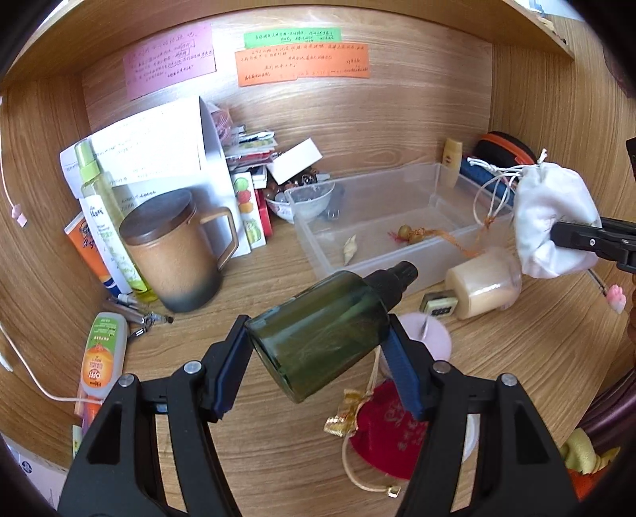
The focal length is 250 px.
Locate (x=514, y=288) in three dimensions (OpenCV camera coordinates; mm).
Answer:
(187, 30, 176)

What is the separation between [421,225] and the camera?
0.343m

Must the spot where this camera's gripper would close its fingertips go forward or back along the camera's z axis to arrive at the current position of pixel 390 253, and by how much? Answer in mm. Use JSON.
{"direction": "forward", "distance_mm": 60}

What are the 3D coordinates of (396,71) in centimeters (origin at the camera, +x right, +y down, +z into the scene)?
(13.4, -31.8, 31.4)

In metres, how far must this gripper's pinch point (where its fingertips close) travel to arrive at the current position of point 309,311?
0.042

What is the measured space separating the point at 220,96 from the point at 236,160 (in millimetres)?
141

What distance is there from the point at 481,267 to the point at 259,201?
267 mm

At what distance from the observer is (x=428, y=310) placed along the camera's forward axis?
0.689 ft

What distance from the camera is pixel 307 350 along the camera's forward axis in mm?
82

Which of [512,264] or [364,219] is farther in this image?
[364,219]

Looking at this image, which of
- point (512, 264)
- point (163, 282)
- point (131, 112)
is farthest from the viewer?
point (131, 112)

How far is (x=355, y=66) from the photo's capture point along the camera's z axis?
0.979 feet

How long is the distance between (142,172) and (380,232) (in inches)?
12.01

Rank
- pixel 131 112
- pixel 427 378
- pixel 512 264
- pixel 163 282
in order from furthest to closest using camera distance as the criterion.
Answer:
1. pixel 131 112
2. pixel 163 282
3. pixel 512 264
4. pixel 427 378

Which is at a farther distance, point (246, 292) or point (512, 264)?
point (246, 292)

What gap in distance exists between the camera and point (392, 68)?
1.013ft

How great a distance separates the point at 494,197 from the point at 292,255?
0.282 m

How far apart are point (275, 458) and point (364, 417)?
3.08 inches

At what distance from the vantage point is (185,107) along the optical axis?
0.496ft

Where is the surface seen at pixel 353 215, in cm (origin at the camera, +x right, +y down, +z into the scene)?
(5.2, -6.1, 35.0)

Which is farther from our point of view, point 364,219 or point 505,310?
point 364,219

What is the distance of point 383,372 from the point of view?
0.186 metres

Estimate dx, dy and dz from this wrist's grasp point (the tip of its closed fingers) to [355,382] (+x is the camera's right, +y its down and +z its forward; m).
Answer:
(0.032, 0.070, 0.053)

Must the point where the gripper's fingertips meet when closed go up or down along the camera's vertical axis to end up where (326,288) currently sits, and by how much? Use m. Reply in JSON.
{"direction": "up", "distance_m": 0.022}

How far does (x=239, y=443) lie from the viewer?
0.144 meters

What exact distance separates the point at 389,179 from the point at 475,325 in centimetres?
22.5

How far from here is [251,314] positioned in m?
0.245
